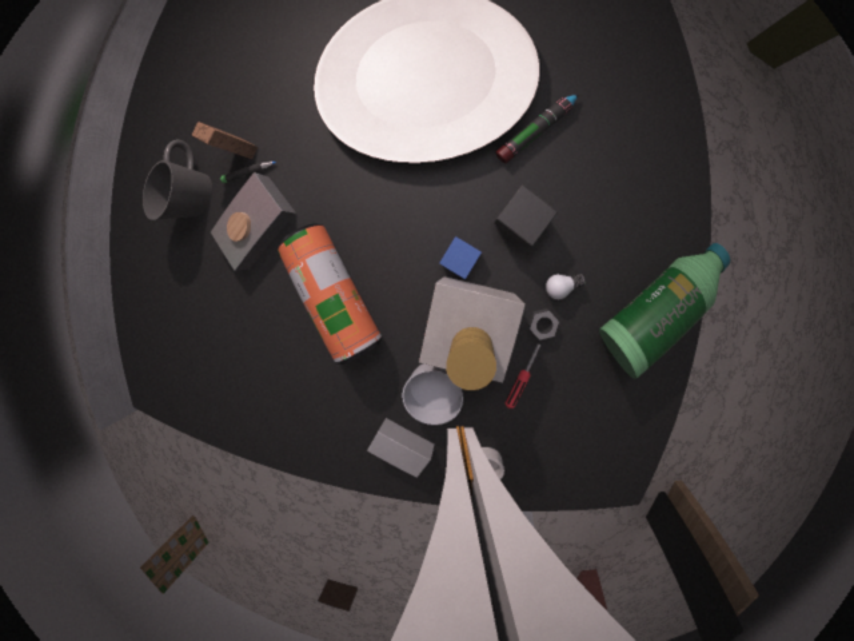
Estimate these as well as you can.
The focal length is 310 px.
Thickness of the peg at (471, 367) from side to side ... 3.4cm
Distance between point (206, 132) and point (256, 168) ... 8.0cm
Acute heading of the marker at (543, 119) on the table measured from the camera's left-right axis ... 43 degrees
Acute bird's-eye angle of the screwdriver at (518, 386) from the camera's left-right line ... 70 degrees
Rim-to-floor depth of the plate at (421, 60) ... 1.7cm
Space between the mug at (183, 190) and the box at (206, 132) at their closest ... 4.9cm
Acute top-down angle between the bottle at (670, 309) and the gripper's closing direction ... 41 degrees
